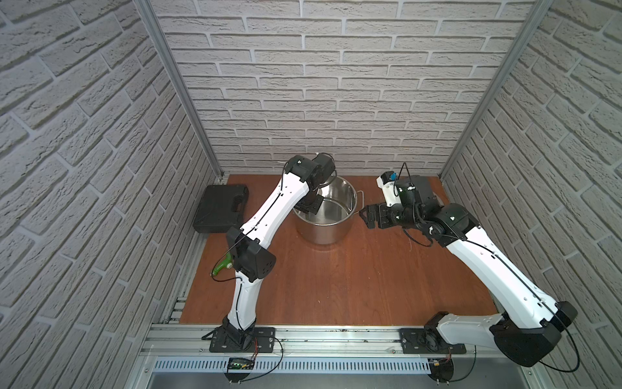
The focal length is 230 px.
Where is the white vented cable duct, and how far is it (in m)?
(159, 366), 0.711 m
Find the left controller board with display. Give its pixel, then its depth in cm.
(233, 362), 73.5 cm
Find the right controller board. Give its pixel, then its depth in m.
(442, 369), 0.711 m
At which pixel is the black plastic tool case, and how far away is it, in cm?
(221, 210), 101.2 cm
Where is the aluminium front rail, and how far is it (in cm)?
(291, 341), 77.0 cm
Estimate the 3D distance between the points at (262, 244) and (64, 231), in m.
0.423
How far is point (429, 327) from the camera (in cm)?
67.1
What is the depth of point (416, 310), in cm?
82.2
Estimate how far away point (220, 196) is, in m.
1.060
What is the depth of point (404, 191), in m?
0.518
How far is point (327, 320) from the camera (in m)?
0.799
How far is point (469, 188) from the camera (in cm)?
105.8
